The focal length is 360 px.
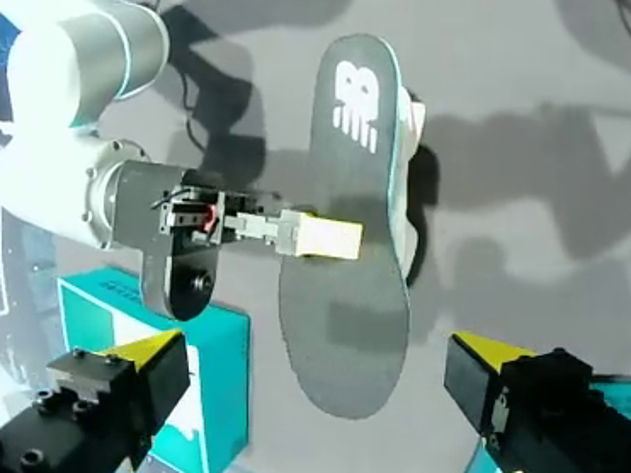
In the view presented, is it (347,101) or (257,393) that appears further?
(257,393)

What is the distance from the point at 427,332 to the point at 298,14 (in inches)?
20.04

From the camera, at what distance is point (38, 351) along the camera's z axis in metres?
2.83

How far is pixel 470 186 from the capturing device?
42.9cm

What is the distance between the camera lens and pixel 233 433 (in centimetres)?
56.2

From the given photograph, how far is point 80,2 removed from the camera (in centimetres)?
26.1

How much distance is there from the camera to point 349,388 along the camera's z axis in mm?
233

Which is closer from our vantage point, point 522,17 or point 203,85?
point 522,17

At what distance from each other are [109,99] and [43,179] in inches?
4.13

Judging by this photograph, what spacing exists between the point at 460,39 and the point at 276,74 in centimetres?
27.4

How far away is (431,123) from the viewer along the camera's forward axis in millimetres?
437

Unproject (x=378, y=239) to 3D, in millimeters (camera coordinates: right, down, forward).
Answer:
(39, 2, 220)

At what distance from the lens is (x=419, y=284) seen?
47.0cm

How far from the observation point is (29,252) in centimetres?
261.3

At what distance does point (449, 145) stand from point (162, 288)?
1.233 ft

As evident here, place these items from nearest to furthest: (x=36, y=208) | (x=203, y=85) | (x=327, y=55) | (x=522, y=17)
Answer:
1. (x=327, y=55)
2. (x=36, y=208)
3. (x=522, y=17)
4. (x=203, y=85)

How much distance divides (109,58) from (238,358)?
0.47 m

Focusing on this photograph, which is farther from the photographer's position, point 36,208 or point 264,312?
point 264,312

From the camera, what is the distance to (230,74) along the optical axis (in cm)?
53.2

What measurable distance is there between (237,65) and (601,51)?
0.56 meters

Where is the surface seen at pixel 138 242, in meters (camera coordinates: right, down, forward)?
(-0.126, 0.006, 0.236)

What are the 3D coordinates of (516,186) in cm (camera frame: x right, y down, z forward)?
(25.6, -6.1, 40.7)

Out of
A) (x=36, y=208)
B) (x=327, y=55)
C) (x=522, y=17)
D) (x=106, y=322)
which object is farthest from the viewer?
(x=106, y=322)
